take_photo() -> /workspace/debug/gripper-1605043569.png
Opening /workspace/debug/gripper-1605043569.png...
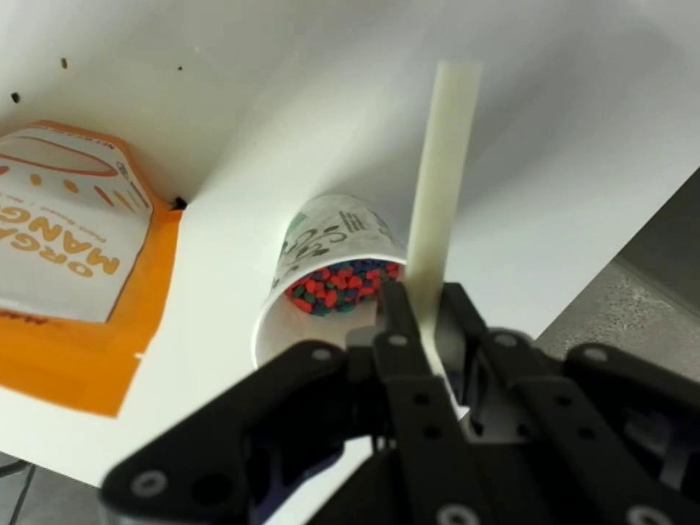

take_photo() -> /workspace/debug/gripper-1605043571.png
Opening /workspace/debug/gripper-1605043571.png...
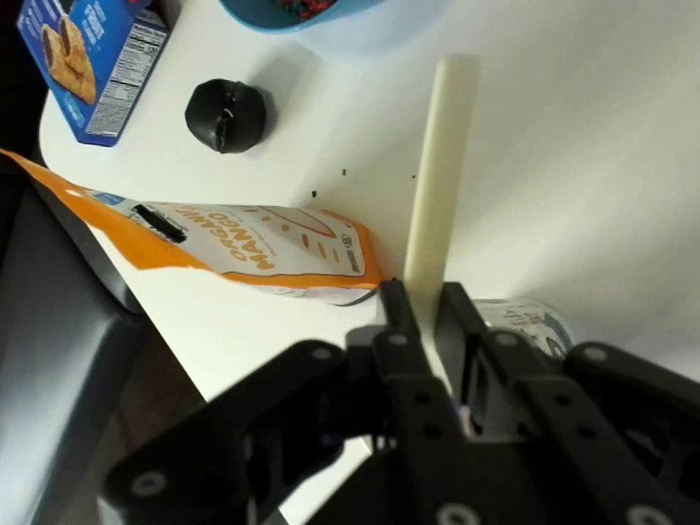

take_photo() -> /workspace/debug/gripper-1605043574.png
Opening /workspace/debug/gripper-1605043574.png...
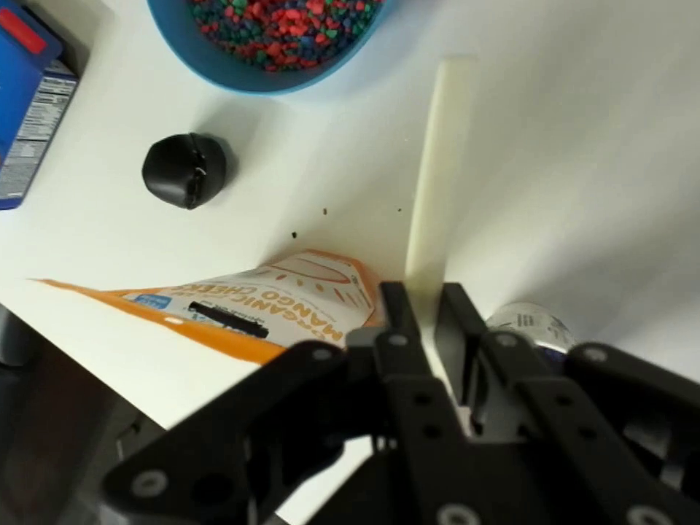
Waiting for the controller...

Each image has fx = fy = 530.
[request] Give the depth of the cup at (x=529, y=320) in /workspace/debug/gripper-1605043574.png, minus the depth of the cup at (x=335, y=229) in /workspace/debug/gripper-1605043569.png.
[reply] 7.2cm
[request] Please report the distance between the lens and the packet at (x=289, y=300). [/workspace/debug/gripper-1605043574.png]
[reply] 28.9cm
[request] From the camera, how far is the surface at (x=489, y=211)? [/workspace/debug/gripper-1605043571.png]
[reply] 32.6cm
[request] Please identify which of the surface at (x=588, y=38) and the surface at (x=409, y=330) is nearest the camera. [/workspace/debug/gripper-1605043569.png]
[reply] the surface at (x=409, y=330)
